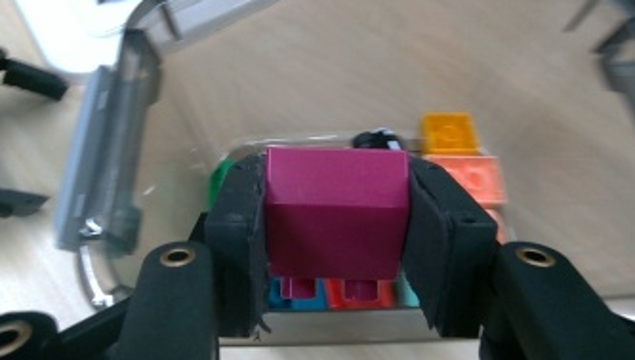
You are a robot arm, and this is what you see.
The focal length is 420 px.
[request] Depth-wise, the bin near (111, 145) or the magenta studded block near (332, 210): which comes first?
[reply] The magenta studded block.
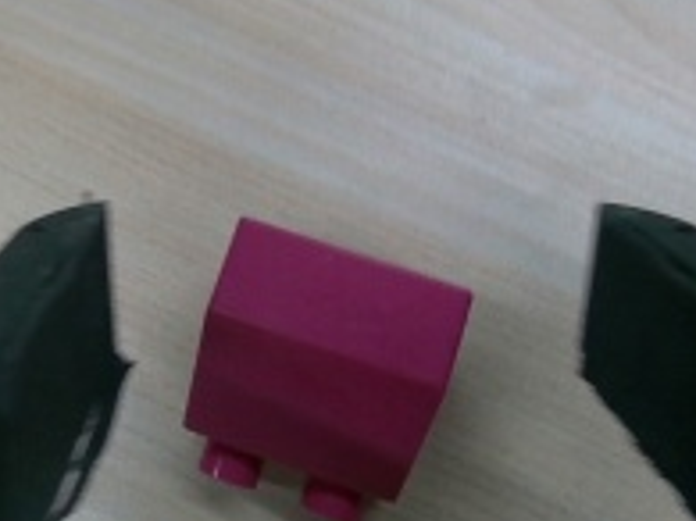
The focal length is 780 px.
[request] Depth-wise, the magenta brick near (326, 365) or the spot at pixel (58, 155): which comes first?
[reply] The magenta brick near (326, 365).
